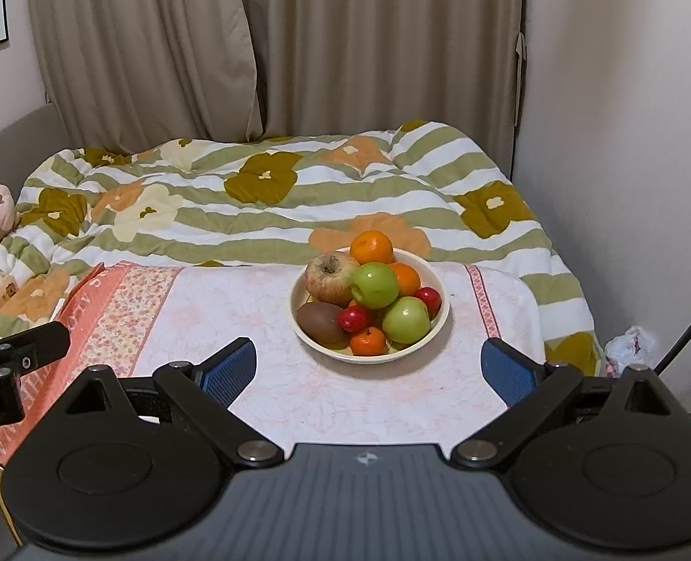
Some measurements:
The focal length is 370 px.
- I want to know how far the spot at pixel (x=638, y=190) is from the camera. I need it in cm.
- 67 cm
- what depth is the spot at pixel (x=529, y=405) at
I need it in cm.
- 7 cm
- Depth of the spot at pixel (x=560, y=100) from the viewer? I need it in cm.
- 96 cm
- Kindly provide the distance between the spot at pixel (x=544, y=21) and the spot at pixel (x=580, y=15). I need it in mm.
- 237 mm
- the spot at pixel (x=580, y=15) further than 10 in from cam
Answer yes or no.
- yes
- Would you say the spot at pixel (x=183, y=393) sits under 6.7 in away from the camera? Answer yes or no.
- yes
